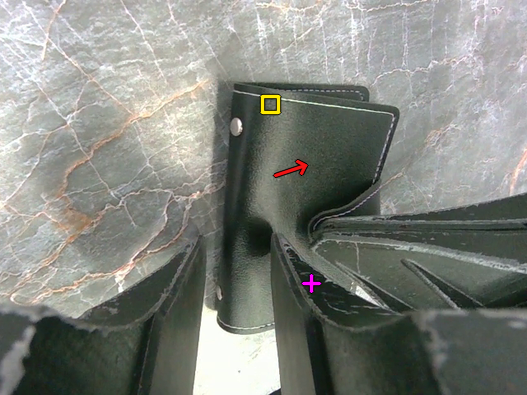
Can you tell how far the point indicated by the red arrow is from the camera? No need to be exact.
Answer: about 145 mm
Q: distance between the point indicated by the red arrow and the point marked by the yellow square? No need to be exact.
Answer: about 30 mm
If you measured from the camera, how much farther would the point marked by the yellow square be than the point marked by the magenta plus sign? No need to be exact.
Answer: about 34 mm
